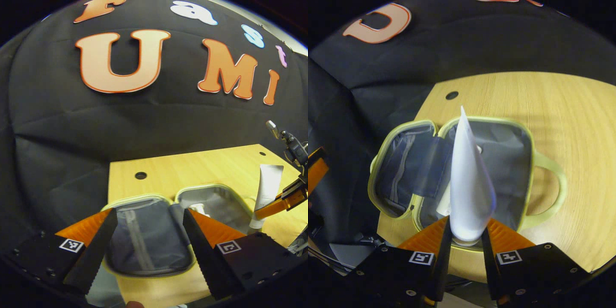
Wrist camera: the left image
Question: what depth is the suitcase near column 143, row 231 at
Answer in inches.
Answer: 13.4 in

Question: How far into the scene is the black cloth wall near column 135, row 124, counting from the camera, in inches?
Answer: 23.0 in

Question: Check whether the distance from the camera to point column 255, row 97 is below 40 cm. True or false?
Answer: False

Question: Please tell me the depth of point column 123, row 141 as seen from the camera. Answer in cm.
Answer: 63.2 cm

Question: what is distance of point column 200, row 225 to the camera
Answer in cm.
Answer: 10.4 cm

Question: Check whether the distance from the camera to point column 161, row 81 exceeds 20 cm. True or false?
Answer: True

